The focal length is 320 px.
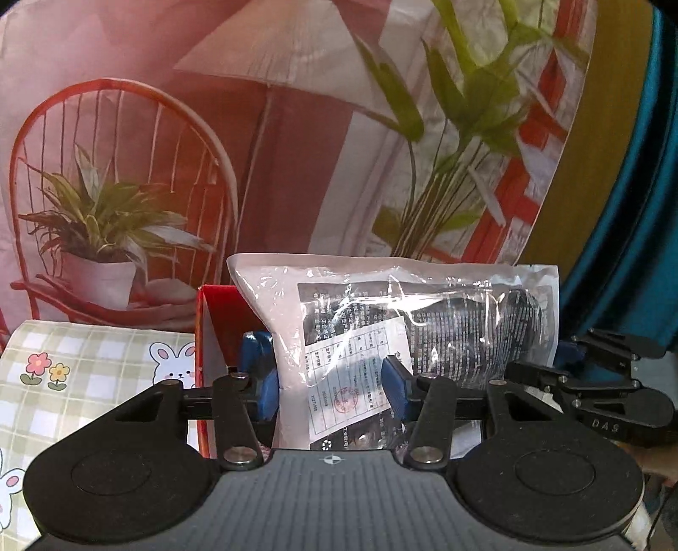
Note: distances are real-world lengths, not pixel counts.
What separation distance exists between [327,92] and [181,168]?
19.3 centimetres

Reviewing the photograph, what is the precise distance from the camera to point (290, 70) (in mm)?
292

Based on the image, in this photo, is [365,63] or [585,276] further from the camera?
[585,276]

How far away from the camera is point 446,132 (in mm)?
383

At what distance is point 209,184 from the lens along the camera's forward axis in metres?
0.350

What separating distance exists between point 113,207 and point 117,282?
115 mm

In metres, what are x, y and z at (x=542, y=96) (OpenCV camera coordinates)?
(0.328, -0.295, 0.348)

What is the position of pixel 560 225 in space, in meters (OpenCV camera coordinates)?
(0.471, -0.124, 0.523)

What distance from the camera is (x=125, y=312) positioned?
0.410m

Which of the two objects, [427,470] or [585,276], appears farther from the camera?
[585,276]

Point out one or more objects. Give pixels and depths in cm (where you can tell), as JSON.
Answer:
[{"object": "open red box", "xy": [216, 322], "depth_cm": 29.7}, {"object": "green checked tablecloth", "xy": [85, 382], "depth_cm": 26.7}, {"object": "clear plastic pouch", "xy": [424, 322]}]

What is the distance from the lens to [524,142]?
0.398 metres

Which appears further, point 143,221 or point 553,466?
point 143,221

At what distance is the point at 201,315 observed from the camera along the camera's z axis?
0.249 metres

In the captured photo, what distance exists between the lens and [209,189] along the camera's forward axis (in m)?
0.354

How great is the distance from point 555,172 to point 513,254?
176 millimetres

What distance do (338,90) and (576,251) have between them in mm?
642

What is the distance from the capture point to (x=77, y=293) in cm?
38.0
